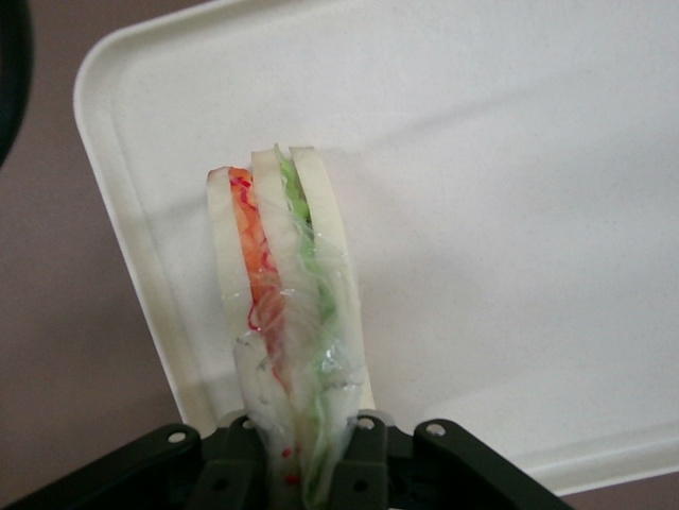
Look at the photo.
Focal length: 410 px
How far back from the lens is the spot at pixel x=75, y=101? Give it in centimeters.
Approximately 18.1 centimeters.

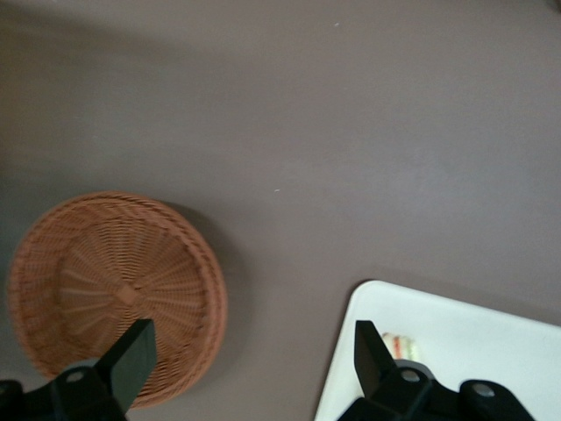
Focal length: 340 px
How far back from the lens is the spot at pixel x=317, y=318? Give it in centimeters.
Approximately 48.8 centimeters.

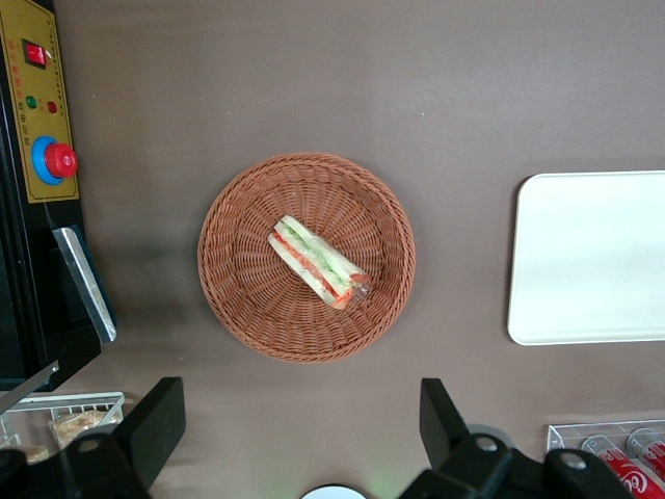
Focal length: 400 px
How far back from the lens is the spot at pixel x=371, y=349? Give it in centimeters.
Approximately 63.6 centimeters.

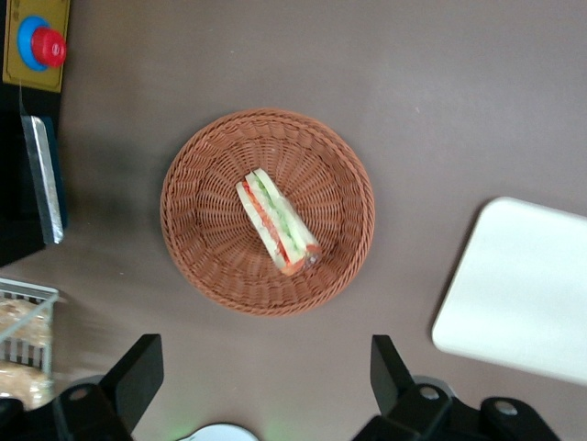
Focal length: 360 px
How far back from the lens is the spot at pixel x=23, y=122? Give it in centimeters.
Approximately 40.1 centimeters.

